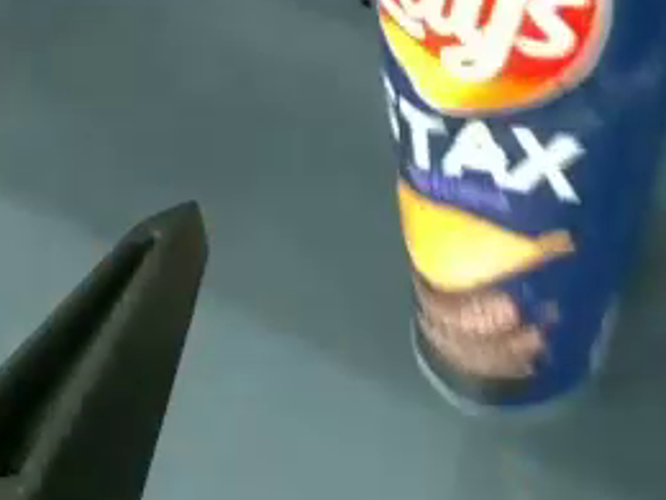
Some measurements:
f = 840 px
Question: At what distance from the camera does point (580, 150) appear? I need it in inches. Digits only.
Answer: 6.2

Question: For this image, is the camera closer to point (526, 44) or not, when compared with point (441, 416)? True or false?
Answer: True.

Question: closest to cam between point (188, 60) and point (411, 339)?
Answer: point (411, 339)

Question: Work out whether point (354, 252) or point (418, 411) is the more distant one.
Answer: point (354, 252)

